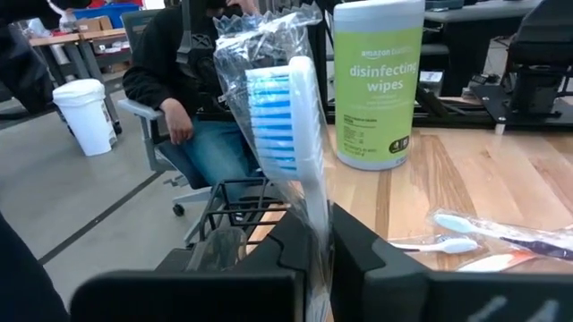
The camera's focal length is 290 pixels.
> Is it a move to the right to line the TCP up with the wrapped blue-bristled toothbrush seen at (286,125)?
(1) No
(2) Yes
(1)
> What is the depth value of the wrapped blue-bristled toothbrush seen at (286,125)?
(1) 75 millimetres
(2) 42 millimetres
(1)
